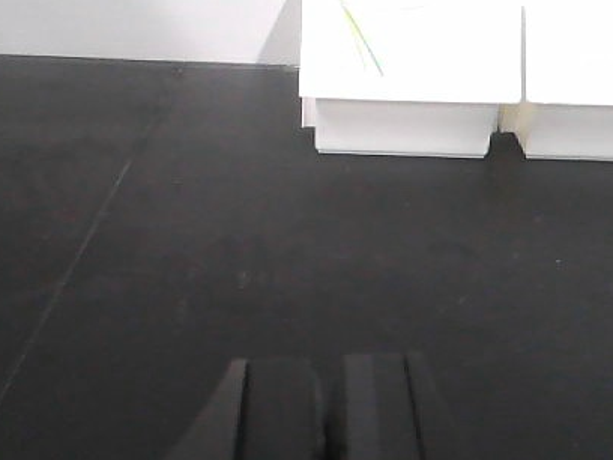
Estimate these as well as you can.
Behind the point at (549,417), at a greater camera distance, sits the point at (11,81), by 35 centimeters.
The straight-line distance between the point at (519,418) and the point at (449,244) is 14 centimeters.
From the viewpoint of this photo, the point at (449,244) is 45 centimeters away.
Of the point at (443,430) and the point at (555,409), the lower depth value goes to the point at (443,430).
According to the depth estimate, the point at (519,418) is 33 centimeters from the camera.
